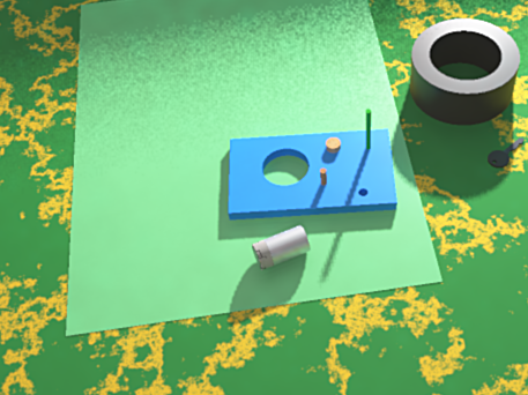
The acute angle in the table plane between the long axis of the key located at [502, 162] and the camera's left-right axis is 49°.
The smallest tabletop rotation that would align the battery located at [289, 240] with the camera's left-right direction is 22°.
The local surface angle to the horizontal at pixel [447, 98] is 90°.
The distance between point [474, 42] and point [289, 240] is 32 cm.
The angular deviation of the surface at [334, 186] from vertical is 90°.
